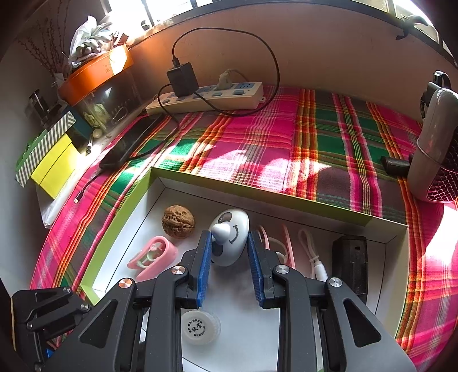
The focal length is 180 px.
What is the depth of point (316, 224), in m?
0.12
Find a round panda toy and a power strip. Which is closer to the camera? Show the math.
Round panda toy: at (229, 227), depth: about 12.1 cm
Power strip: at (242, 96), depth: about 25.5 cm
Comparison: 12.1 < 25.5
Answer: round panda toy
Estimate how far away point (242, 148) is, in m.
0.21
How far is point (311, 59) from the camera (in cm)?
24.2
